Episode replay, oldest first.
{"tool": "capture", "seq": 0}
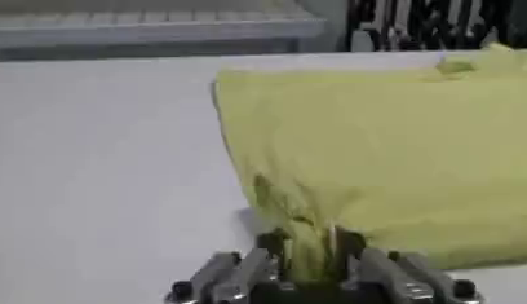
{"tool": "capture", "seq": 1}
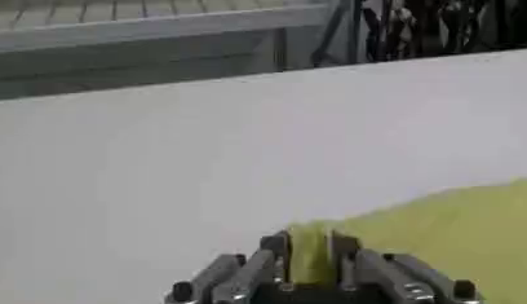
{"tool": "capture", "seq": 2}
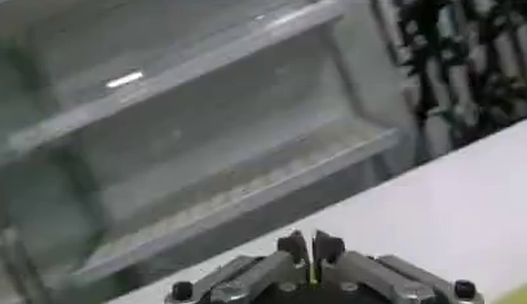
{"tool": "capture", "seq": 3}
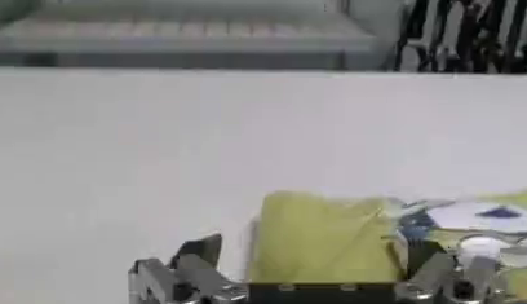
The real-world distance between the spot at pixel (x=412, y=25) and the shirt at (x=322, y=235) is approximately 115 centimeters.
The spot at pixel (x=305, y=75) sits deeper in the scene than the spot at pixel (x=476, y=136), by 15 centimeters.
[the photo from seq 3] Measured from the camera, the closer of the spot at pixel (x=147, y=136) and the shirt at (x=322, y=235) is the shirt at (x=322, y=235).
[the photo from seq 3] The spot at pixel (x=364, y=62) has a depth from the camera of 142 centimeters.
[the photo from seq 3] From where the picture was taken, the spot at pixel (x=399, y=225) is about 30 centimeters away.
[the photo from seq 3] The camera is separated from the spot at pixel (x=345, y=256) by 27 centimeters.
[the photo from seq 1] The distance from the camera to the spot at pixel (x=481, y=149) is 31 centimeters.
